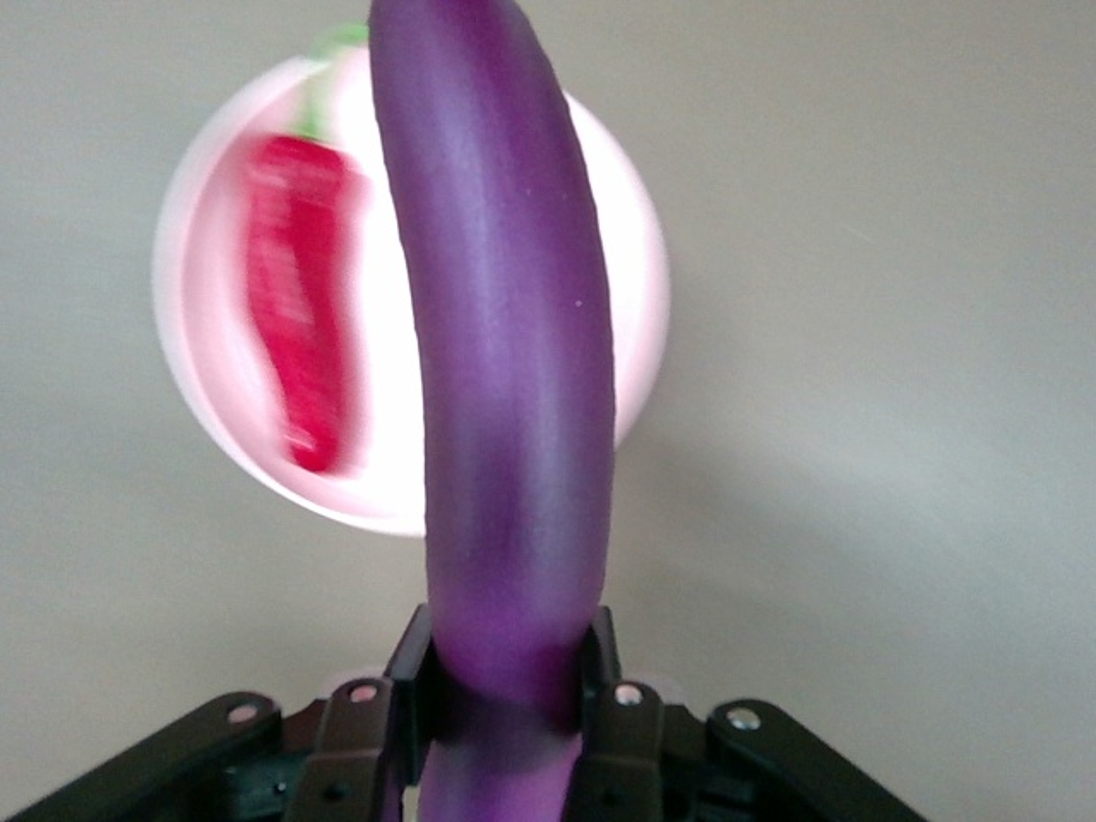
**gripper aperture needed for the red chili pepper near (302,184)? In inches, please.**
Approximately 1.4 inches.

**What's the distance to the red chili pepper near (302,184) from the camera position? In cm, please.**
Approximately 25.4 centimeters.

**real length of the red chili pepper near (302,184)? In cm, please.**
Approximately 12.7 centimeters.

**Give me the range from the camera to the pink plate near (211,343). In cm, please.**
Approximately 27.3 centimeters.

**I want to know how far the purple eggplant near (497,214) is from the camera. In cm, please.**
Approximately 10.3 centimeters.

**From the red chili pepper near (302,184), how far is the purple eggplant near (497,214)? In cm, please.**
Approximately 18.5 centimeters.

